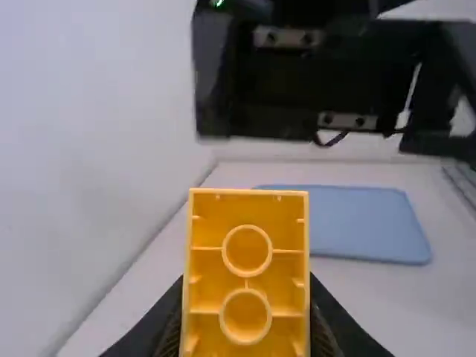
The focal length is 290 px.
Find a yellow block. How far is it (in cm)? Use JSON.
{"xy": [245, 308], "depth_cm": 7.1}
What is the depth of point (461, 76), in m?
0.115
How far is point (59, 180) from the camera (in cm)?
44.3
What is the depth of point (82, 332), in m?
0.450
